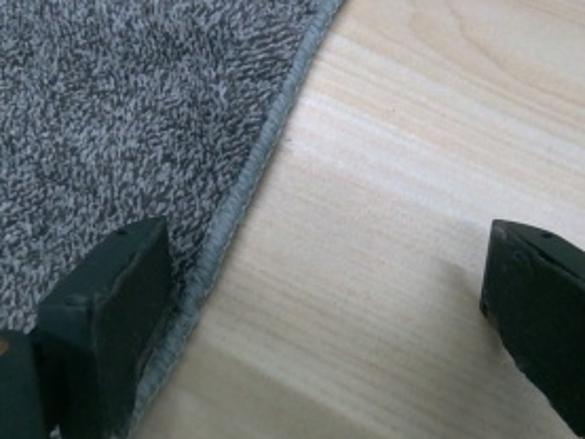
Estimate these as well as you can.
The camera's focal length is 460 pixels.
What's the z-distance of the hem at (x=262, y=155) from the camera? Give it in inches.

Its depth is about 4.7 in.

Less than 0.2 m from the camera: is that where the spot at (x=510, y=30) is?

Yep.

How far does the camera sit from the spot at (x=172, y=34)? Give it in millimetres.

The camera is 133 mm from the spot at (x=172, y=34).

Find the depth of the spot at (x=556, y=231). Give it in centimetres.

Its depth is about 11.4 cm.

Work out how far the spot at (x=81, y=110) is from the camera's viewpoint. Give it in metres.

The depth is 0.110 m.

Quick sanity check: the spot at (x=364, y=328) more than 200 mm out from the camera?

Nope.

